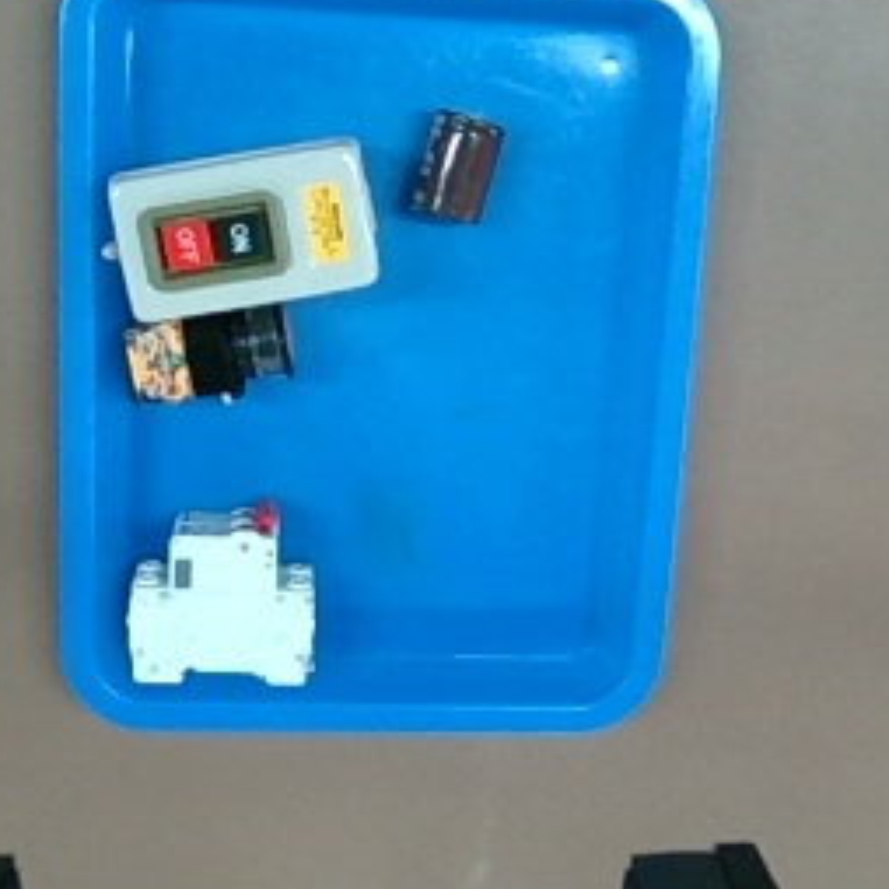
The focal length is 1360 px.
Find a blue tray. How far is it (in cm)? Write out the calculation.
Position in the image: (474, 446)
Opposite edges: (60, 324), (692, 361)
Size in pixels = sqrt((692 - 60)^2 + (361 - 324)^2) = 633 px
Actual size: about 26.4 cm
Distance = focal length * actual size / size in pixels = 1360 * 26.4 / 633 = 56.7 cm
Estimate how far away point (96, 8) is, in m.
0.524
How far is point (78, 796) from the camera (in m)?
0.628
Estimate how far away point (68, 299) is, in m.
0.550
